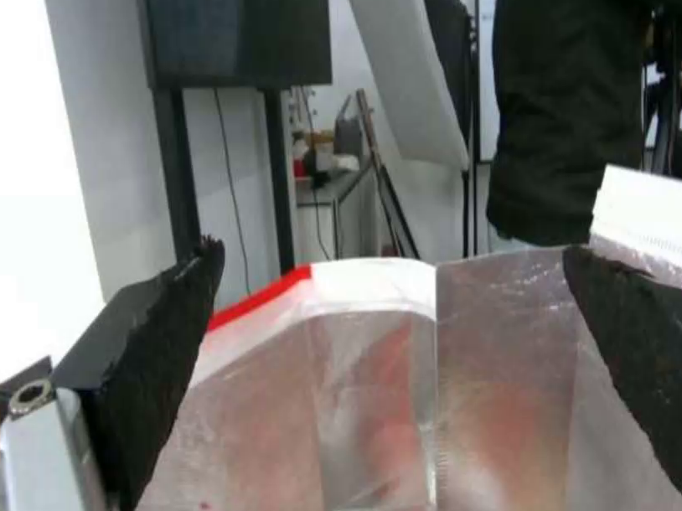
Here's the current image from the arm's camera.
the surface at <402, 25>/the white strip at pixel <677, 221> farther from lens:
the surface at <402, 25>
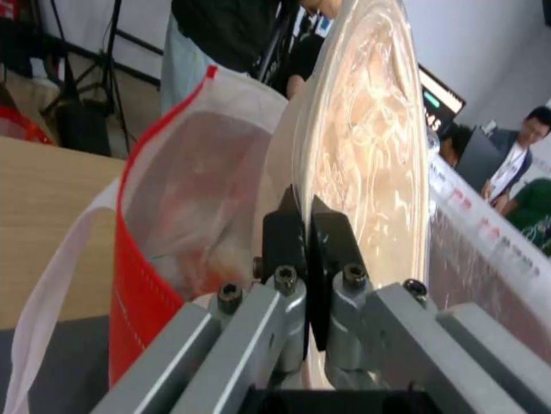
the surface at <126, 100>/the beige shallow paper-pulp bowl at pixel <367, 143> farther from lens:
the surface at <126, 100>
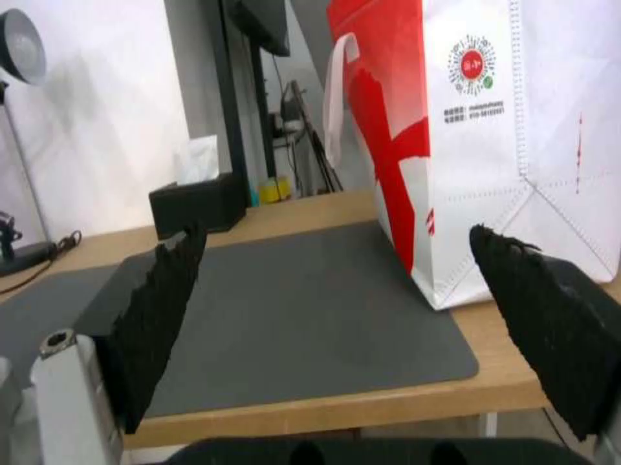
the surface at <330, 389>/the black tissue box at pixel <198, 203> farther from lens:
the black tissue box at pixel <198, 203>
